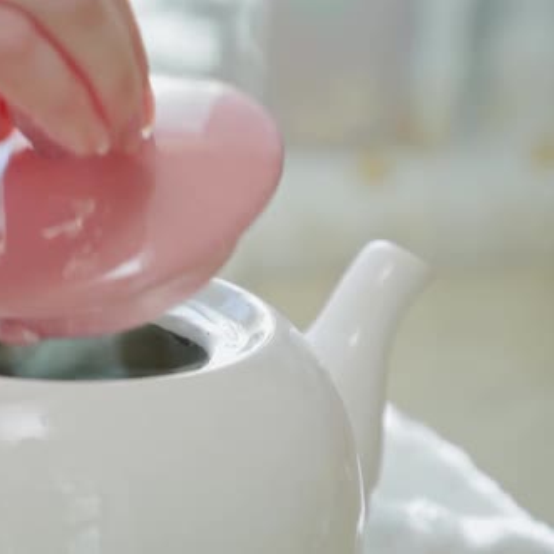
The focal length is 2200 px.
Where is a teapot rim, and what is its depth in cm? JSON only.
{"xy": [191, 320], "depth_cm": 53.6}
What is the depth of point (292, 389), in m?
0.50
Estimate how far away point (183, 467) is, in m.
0.47
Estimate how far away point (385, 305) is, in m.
0.56
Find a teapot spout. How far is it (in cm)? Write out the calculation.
Location: (367, 338)
Opposite edges: (367, 499), (377, 241)
Size in pixels = √((377 - 367)² + (499 - 241)²) = 258 px
True size ≈ 6.6 cm
Depth = focal length · true size / size in pixels = 2200 · 6.6 / 258 = 56.3 cm
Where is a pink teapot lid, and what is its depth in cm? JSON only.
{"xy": [97, 220], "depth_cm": 48.0}
